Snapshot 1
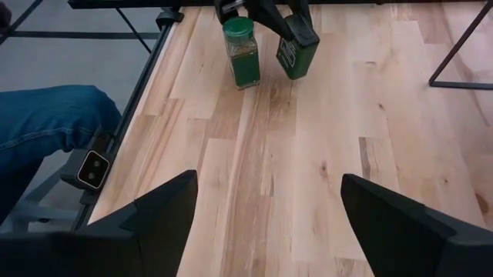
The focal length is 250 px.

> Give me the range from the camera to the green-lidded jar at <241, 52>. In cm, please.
36.0
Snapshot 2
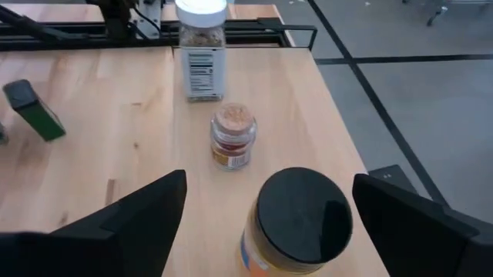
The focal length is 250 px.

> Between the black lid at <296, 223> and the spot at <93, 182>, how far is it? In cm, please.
37.1
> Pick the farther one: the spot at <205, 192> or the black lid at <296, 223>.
spot at <205, 192>
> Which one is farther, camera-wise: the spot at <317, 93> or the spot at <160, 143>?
spot at <160, 143>
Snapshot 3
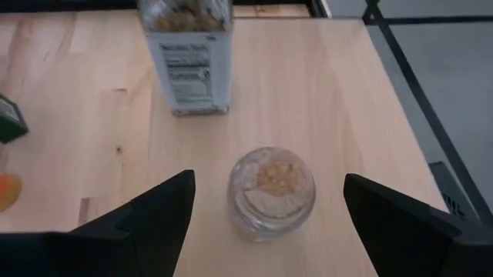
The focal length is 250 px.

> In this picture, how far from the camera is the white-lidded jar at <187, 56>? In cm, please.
12.6
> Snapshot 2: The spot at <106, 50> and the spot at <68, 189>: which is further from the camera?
spot at <106, 50>
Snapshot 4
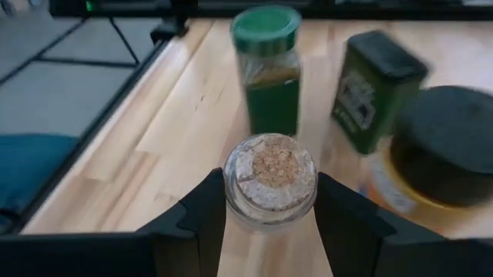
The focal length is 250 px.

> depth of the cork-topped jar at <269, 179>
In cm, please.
9.2
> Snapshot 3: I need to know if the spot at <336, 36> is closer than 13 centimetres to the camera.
no
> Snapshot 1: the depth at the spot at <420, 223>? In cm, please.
6.5
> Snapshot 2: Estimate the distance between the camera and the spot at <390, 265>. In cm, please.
8.4
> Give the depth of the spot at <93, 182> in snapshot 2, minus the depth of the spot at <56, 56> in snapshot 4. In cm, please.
-158.0
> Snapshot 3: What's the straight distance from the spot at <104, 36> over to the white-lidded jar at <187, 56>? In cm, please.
36.8
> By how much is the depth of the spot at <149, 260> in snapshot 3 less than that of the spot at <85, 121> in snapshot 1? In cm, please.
50.2
